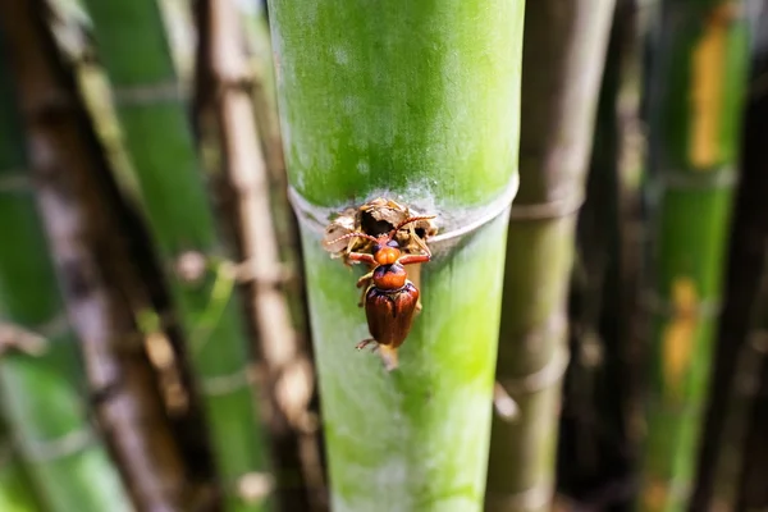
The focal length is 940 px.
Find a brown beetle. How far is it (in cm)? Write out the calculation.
Location: (388, 291)
Opposite edges: (387, 369), (394, 227)
Size in pixels = sqrt((394 - 387)^2 + (369 - 227)^2) = 142 px
Physical size: about 4.0 cm
Depth = focal length * physical size / size in pixels = 940 * 4.0 / 142 = 26.5 cm
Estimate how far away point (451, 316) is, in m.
0.293
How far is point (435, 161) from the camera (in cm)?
25.8
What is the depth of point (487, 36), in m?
0.248
